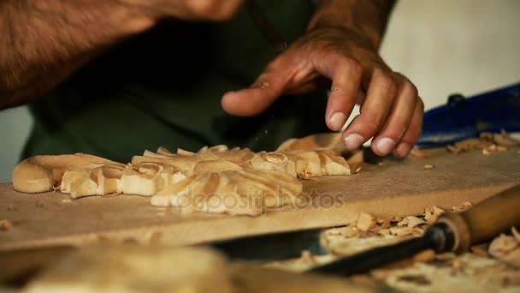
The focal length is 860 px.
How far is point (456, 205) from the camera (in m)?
0.608
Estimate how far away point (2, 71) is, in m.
0.644
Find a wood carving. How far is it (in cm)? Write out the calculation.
Pixel: (192, 175)
Opposite edges: (13, 180), (349, 170)
Apparent size = sqrt((349 - 13)**2 + (180 - 170)**2) = 336 px
True size ~ 24.0 cm
Distance = focal length * true size / apparent size = 860 * 24.0 / 336 = 61.4 cm
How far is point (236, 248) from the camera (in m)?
0.523
